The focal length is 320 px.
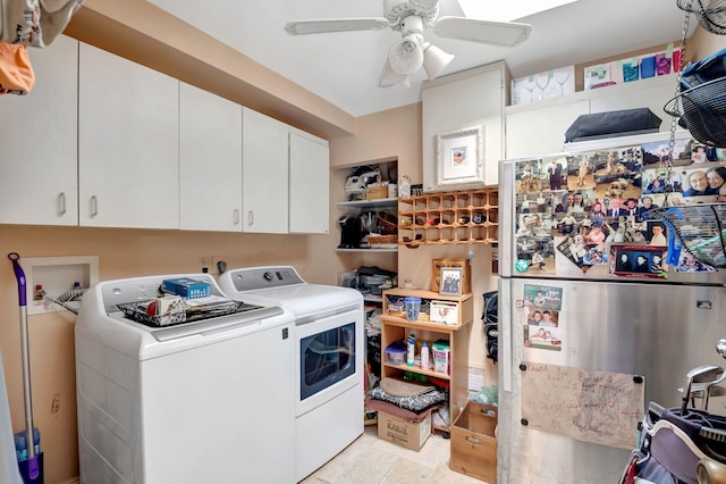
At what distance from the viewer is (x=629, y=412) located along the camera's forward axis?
130 cm

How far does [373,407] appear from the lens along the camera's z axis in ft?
7.78

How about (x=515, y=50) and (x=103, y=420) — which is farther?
(x=515, y=50)

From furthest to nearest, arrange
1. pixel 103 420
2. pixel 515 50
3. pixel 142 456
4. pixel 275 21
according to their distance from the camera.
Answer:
1. pixel 515 50
2. pixel 275 21
3. pixel 103 420
4. pixel 142 456

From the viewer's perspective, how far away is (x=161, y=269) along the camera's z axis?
2.05m

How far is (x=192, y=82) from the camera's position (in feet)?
6.89

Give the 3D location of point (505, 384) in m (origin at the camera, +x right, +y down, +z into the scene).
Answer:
(0.66, 0.66, 1.50)

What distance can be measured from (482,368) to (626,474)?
1684 mm

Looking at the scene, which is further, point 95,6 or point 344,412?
point 344,412

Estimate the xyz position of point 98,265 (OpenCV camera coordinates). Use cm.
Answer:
(-145, 13, 176)

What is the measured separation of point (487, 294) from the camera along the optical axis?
238 cm

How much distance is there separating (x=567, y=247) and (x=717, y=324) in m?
0.53

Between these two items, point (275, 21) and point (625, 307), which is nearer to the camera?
point (625, 307)

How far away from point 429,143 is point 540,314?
1.54 meters

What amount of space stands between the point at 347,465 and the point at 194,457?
106 cm

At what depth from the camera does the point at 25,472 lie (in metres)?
1.42

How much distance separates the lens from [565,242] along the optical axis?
138 cm

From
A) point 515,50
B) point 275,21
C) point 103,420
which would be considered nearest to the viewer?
point 103,420

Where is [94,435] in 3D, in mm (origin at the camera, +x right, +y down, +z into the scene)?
(-1244, 897, 1495)

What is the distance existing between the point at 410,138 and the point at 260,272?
1.66m

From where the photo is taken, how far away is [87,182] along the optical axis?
1434 mm

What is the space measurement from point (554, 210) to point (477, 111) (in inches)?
46.9

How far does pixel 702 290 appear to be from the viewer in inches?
46.3
